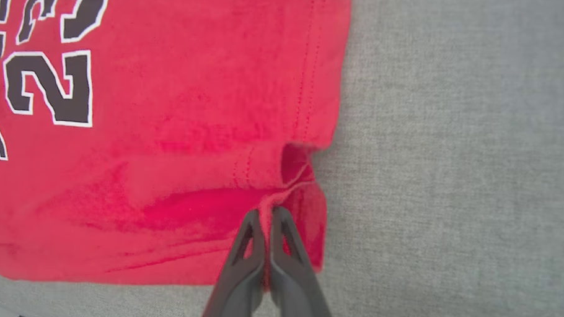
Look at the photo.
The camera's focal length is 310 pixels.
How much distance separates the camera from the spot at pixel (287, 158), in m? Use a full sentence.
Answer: The camera sees the spot at pixel (287, 158) at a depth of 0.128 m.
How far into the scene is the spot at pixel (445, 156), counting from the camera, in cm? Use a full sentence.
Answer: The estimated depth of the spot at pixel (445, 156) from the camera is 12.0 cm.
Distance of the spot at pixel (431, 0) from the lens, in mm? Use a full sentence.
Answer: The spot at pixel (431, 0) has a depth from the camera of 130 mm.
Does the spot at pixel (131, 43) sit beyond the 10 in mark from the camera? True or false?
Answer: False.
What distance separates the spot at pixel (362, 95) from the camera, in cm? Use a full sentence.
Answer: The range from the camera to the spot at pixel (362, 95) is 13.0 cm.
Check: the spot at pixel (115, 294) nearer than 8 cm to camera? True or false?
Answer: False.
